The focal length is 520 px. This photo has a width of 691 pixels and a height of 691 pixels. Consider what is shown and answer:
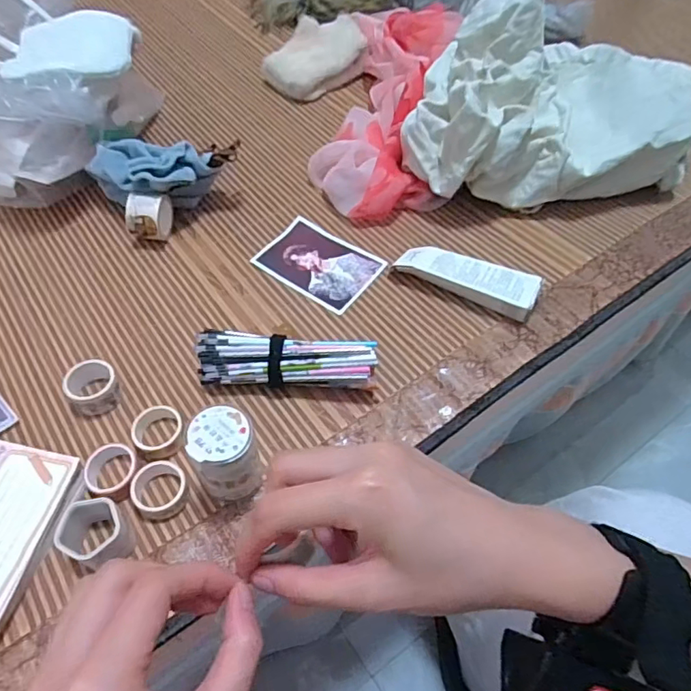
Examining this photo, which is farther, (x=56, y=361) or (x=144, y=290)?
(x=144, y=290)

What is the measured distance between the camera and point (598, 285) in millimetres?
464

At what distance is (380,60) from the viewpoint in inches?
25.71

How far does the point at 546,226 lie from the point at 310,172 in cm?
24.3

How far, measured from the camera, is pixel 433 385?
40.8 cm

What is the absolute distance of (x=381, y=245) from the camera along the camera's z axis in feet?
1.672

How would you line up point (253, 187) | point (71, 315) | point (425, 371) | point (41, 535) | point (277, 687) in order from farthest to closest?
point (277, 687), point (253, 187), point (71, 315), point (425, 371), point (41, 535)

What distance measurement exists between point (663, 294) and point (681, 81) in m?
0.261

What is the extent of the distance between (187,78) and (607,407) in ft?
2.762

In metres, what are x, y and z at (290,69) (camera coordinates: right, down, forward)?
(-0.066, -0.329, 0.638)

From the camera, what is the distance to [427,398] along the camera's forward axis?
401 millimetres

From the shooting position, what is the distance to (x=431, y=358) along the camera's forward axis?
16.67 inches

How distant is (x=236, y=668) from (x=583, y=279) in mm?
414

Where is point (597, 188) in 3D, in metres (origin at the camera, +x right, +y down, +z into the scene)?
(0.244, -0.152, 0.524)

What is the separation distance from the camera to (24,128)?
50.3 cm

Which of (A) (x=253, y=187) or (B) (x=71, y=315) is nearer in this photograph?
(B) (x=71, y=315)

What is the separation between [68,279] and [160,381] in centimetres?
16.5

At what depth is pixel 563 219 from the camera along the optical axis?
0.523 m

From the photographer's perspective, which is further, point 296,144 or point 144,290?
point 296,144

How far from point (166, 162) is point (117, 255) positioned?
100mm

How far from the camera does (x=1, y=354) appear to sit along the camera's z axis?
429 mm

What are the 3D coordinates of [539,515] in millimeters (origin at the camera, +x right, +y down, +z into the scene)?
(90, 79, 242)

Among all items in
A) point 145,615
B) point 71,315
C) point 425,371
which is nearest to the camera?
point 145,615
